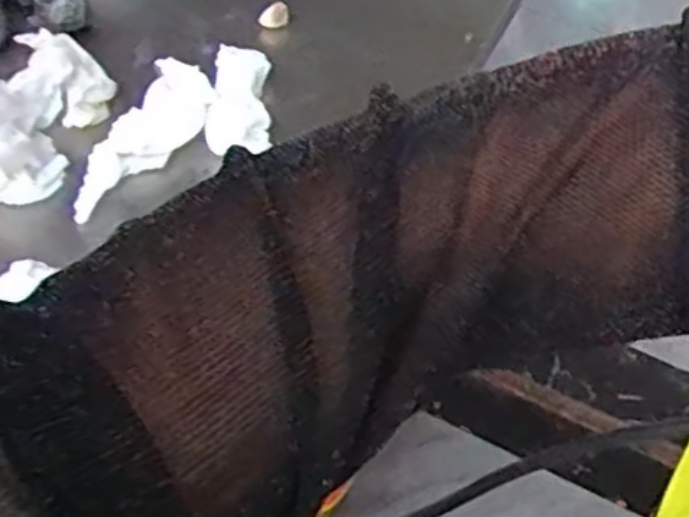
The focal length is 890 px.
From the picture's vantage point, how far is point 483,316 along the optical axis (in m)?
0.199

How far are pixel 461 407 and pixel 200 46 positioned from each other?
2.880ft

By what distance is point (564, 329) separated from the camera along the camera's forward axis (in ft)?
0.681

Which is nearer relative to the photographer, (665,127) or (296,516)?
(665,127)

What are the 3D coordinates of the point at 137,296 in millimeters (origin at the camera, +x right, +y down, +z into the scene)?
(-46, 8, 197)

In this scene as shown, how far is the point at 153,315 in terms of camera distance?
196mm

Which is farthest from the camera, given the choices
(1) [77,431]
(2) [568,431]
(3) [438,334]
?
(2) [568,431]

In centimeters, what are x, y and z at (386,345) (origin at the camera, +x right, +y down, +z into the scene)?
(1.0, 2.0, 20.4)

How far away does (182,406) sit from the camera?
18.8 centimetres

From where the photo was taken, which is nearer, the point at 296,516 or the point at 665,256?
the point at 665,256

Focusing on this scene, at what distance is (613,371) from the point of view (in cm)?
151.3

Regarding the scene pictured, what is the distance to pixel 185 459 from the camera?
0.608ft

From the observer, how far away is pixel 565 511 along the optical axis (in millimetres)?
1430

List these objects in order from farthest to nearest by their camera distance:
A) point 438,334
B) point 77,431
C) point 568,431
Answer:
point 568,431
point 438,334
point 77,431

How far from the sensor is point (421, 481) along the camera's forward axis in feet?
4.816

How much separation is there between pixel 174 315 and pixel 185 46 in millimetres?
794

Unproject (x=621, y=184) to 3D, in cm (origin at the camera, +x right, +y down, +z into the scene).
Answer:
(5.7, -1.5, 18.4)

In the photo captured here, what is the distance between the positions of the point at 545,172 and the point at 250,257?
68 millimetres

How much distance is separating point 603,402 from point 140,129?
40.76 inches

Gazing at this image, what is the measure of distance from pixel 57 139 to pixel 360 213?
2.200ft

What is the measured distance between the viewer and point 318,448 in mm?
205

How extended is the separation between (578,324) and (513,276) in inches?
0.97

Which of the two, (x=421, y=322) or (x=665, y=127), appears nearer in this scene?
(x=665, y=127)
